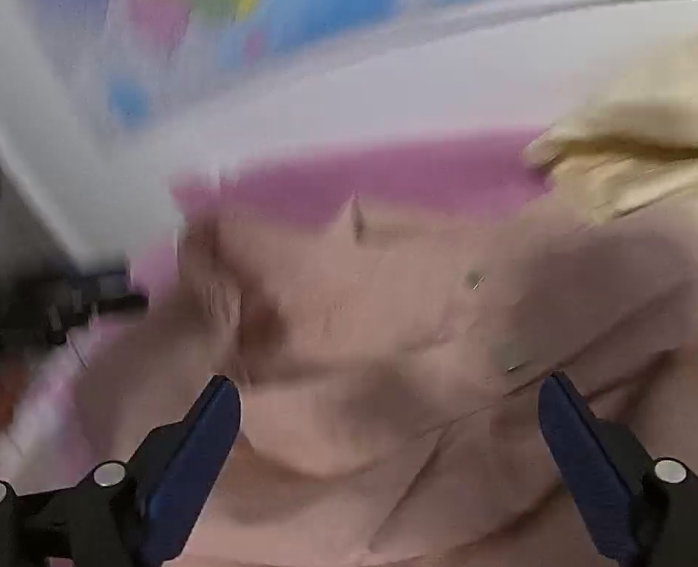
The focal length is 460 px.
The spot at pixel x=205, y=136 appears at a camera distance of 22.1 in.
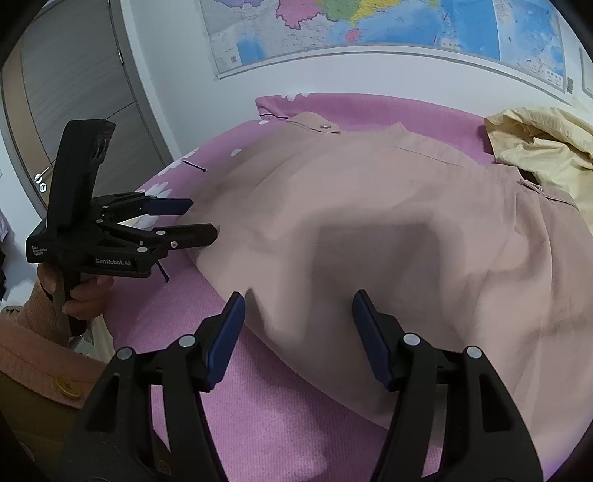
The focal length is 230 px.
The spot at pixel x=273, y=320 appears at a camera distance of 4.6 in.
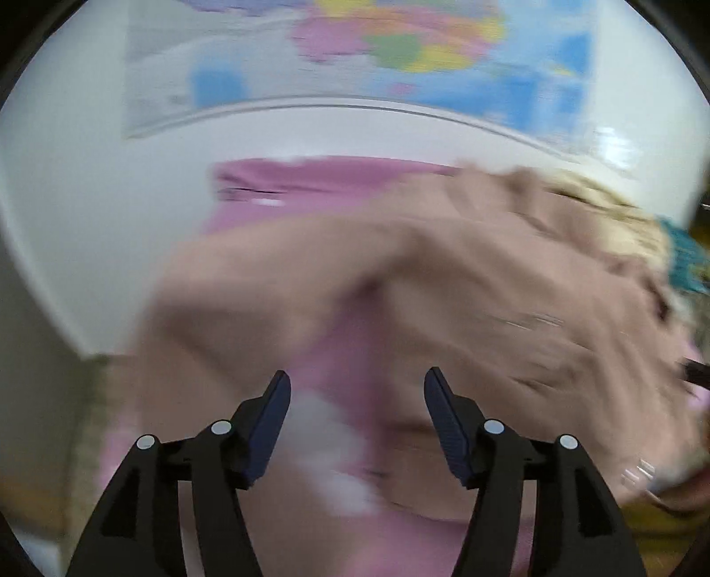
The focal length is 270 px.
The beige jacket at x=444, y=284 appears at a camera distance of 8.8 in.
